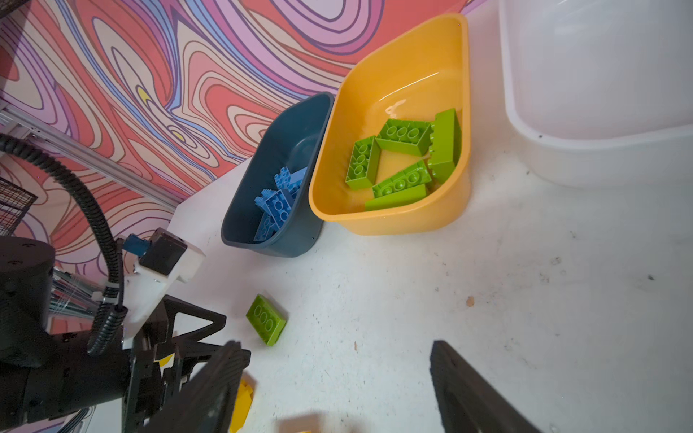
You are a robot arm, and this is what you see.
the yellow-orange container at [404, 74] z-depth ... 340mm
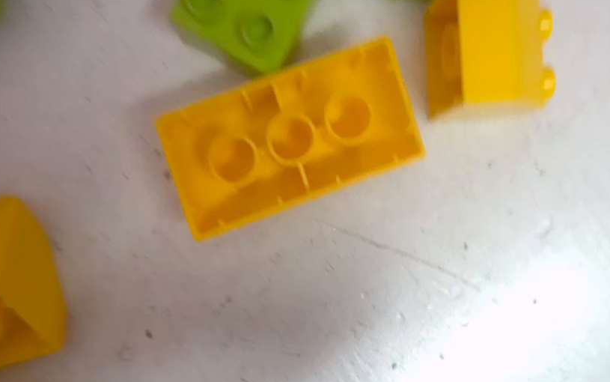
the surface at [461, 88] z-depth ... 125mm
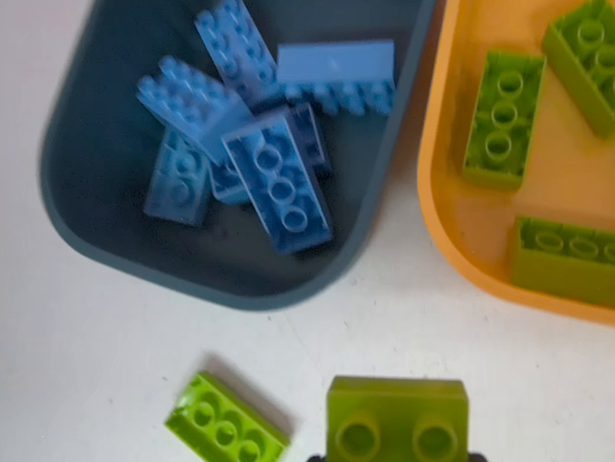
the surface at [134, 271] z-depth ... 194mm
